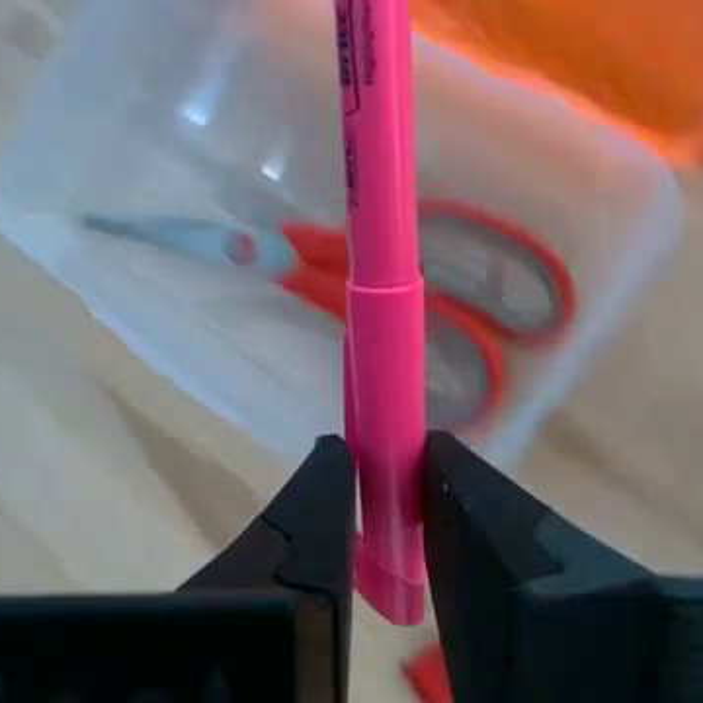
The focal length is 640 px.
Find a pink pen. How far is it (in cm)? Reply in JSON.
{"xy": [377, 176], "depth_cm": 8.8}
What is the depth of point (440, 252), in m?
0.221
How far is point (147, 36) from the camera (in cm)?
26.6
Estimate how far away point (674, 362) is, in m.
0.197
